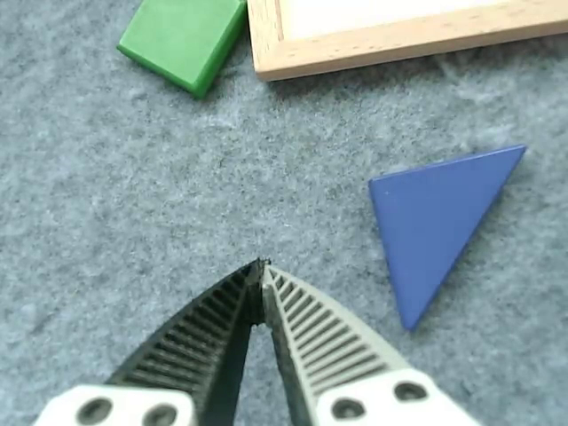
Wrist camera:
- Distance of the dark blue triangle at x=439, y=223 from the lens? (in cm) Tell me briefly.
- It's roughly 11.7cm from the lens.
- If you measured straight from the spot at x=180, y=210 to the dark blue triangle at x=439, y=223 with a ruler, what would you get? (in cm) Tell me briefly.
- Close to 8.5cm.
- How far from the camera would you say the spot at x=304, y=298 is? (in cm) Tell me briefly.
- It's about 10.2cm away.
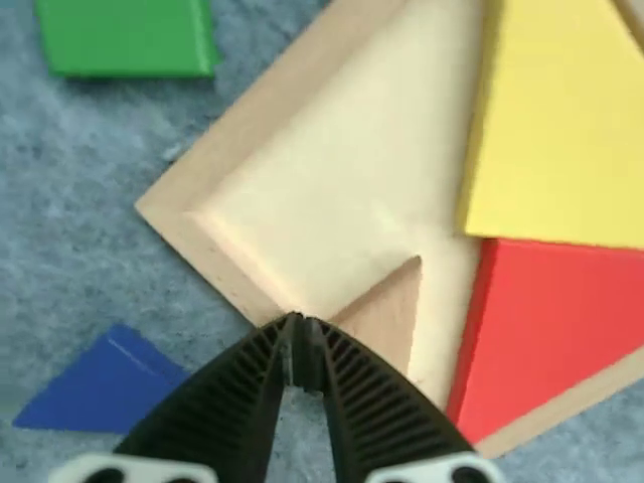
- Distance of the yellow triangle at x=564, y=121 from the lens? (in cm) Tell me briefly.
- It's roughly 9.8cm from the lens.
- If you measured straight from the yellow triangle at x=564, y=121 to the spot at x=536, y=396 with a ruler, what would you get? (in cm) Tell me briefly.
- Close to 7.3cm.
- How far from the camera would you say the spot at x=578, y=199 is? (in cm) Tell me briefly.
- It's about 10.4cm away.
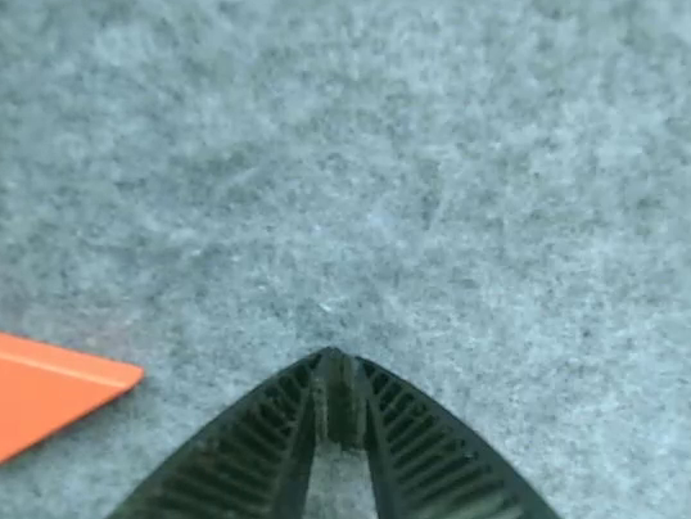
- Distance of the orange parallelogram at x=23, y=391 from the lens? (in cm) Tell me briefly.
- It's roughly 11.2cm from the lens.
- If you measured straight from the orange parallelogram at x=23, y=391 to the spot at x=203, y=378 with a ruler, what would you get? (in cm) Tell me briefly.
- Close to 3.2cm.
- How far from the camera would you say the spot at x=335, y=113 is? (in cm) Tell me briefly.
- It's about 10.8cm away.
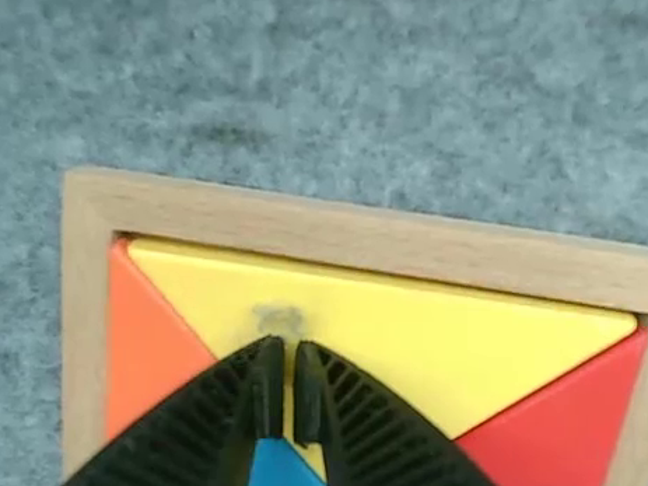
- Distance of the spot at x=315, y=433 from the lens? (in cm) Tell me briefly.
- It's roughly 10.8cm from the lens.
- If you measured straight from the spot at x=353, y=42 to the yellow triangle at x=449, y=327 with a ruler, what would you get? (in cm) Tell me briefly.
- Close to 5.5cm.
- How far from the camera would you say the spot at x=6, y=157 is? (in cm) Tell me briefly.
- It's about 12.6cm away.
